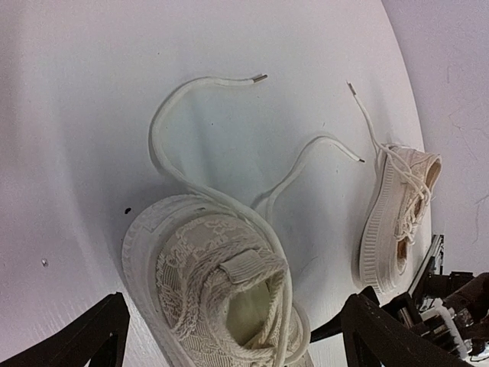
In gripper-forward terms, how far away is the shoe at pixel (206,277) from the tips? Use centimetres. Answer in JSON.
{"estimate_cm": 0.8}
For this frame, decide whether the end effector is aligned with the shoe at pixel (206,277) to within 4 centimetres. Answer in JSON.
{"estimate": true}
